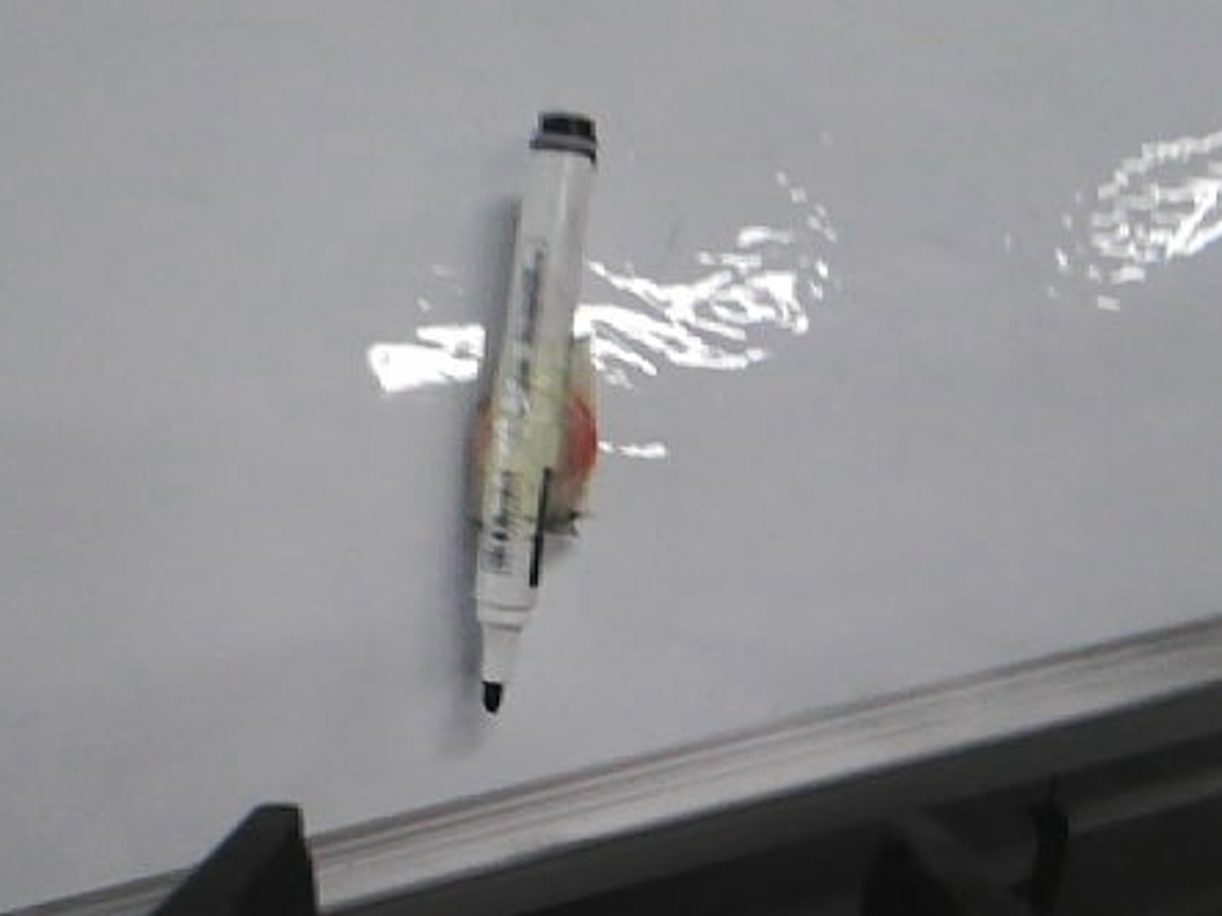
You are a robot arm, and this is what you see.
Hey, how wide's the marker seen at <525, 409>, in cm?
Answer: 1.6 centimeters
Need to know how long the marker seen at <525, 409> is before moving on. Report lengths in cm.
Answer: 13.4 centimeters
